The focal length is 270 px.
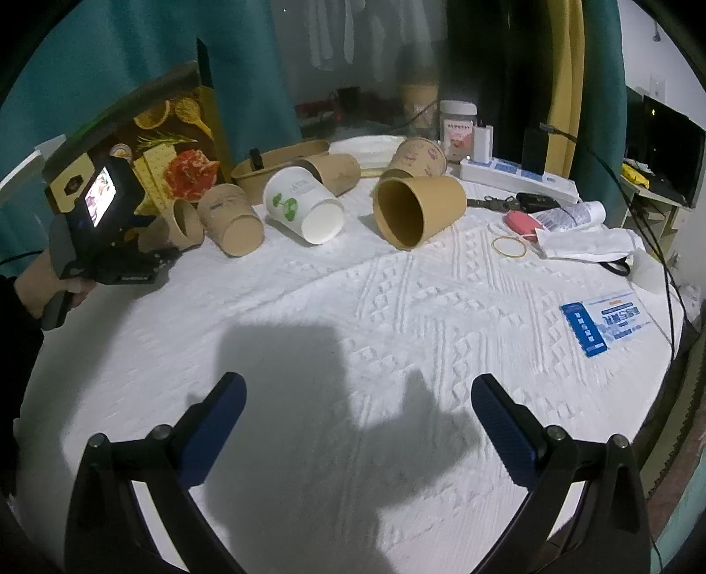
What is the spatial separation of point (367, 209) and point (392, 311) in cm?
17.2

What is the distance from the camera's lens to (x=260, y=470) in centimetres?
13.4

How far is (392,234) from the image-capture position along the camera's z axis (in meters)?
0.28

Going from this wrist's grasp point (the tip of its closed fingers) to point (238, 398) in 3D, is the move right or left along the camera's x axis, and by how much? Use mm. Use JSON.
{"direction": "left", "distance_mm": 49}

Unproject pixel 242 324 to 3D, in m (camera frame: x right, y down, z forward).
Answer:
(-0.099, 0.025, 0.221)

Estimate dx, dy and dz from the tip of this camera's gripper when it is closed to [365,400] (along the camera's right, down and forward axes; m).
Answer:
(0.004, 0.030, 0.033)

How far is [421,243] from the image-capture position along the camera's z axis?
24.0 cm

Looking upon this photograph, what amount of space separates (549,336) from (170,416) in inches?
11.91

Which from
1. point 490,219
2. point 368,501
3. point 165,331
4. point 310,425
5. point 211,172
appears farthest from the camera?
point 211,172

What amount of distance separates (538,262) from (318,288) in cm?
21.9

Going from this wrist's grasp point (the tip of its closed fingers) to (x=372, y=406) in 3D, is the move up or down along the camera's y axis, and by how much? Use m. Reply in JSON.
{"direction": "down", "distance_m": 0.033}

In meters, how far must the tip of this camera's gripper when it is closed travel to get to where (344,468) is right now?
0.06

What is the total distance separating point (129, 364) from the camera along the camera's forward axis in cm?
19.7

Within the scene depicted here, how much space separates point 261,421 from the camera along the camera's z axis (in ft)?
0.52

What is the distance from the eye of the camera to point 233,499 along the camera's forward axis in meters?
0.12

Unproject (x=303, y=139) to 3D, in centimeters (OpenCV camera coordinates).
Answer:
(-10.1, -29.6, 44.6)

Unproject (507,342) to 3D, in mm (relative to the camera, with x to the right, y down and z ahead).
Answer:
(110, 34, 174)

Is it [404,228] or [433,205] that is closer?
[433,205]

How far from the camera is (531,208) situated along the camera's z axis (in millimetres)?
279

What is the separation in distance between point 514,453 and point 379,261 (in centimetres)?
20.9

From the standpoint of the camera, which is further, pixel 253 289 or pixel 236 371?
pixel 253 289

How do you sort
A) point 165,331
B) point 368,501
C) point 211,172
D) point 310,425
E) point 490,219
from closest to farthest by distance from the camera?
1. point 368,501
2. point 310,425
3. point 165,331
4. point 490,219
5. point 211,172

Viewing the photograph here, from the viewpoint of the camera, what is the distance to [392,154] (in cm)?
36.8

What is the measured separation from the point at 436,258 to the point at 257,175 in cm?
28.8

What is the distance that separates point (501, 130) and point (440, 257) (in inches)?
32.27

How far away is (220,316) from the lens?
231 mm
